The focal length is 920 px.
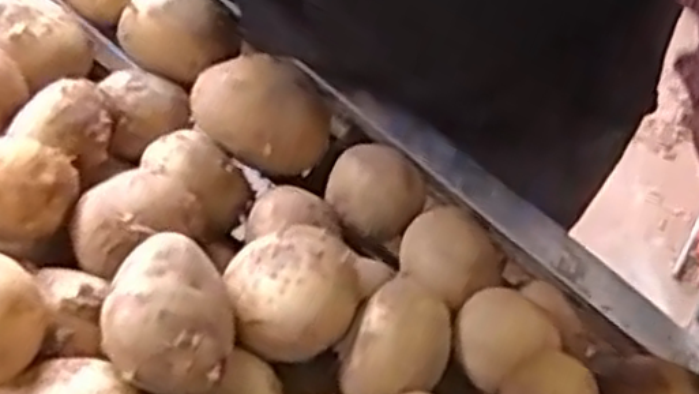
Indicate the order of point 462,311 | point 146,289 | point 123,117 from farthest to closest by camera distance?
point 123,117 → point 462,311 → point 146,289

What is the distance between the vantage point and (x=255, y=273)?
502mm

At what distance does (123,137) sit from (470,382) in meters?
0.258

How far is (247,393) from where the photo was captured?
1.605 feet

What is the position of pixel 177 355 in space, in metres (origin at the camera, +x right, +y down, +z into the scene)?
(-0.078, 0.073, 0.452)

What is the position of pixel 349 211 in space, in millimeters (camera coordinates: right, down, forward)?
(1, 9, 567)

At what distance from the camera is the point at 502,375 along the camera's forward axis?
49.6cm

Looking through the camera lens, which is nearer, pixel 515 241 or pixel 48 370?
pixel 48 370

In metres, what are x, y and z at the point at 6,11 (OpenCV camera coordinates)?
(-0.214, -0.118, 0.609)

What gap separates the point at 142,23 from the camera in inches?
23.36

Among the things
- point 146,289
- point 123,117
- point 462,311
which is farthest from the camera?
point 123,117

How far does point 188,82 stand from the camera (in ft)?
2.007

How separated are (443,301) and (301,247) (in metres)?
0.085

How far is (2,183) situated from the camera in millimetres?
508

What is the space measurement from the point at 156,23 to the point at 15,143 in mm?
121

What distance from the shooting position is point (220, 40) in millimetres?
604

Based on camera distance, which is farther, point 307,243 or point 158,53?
point 158,53

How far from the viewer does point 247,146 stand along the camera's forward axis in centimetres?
57.2

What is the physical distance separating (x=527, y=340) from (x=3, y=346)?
0.257m

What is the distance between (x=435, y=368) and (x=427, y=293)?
0.138ft

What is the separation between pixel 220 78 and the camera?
0.582 m

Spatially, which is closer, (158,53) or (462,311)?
(462,311)

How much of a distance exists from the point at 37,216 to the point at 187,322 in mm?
114
